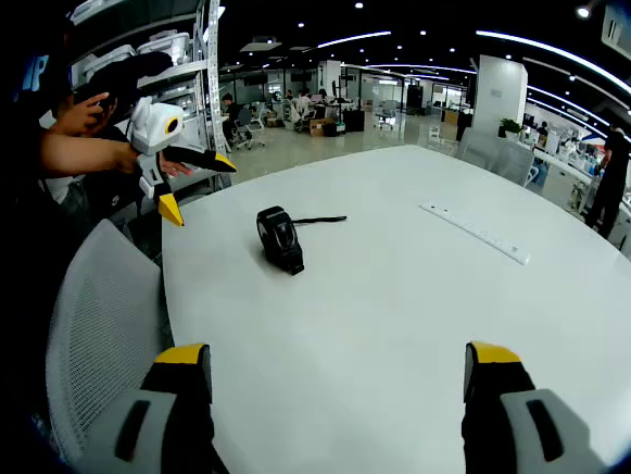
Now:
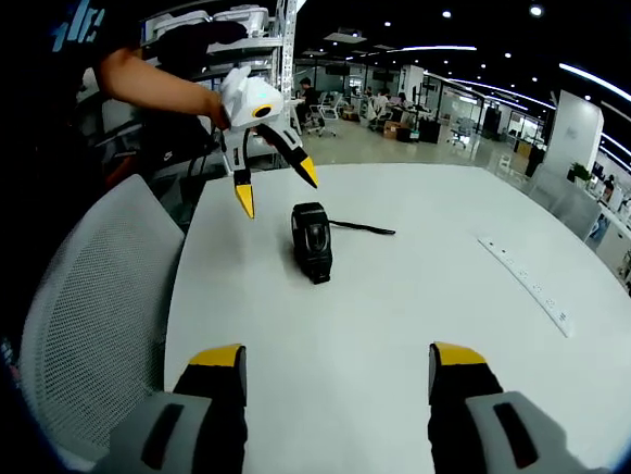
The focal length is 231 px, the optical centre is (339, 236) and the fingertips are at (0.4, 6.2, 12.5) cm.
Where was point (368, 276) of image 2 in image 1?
[335, 258]
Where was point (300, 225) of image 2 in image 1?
[268, 228]
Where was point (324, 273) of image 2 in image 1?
[298, 263]
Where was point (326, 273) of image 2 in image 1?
[300, 263]
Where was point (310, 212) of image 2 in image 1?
[273, 215]
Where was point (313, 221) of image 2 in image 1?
[279, 221]
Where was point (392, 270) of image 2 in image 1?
[354, 248]
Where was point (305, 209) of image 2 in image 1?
[269, 213]
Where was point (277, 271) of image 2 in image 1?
[255, 272]
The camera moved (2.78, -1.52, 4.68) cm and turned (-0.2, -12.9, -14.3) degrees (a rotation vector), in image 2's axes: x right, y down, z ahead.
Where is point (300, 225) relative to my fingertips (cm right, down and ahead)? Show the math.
Same point in image 1: (268, 228)
Lens distortion: too large to triangulate
Depth by eye ~ 30.2 cm
Right of the camera = (x - centre x) * depth / focal length = (300 - 339) * 30.2 / 231 = -5.1 cm
Down from the camera = (y - centre y) * depth / focal length = (225 - 236) * 30.2 / 231 = -1.4 cm
From the fingertips = (right, down, depth) - fingertips = (-5.1, -1.4, 30.2) - (0.4, 6.2, 12.5) = (-5.5, -7.6, 17.7) cm
Is that point where the fingertips would close? no
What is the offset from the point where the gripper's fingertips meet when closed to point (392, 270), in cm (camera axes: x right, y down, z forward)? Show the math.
Same point in image 1: (354, 248)
Lens distortion: too large to triangulate
Depth by eye ~ 34.6 cm
Right of the camera ~ 8.2 cm
Down from the camera ~ 5.2 cm
From the fingertips = (right, down, depth) - fingertips = (8.2, 5.2, 34.6) - (0.4, 6.2, 12.5) = (7.8, -1.0, 22.1) cm
Is that point where the fingertips would close? no
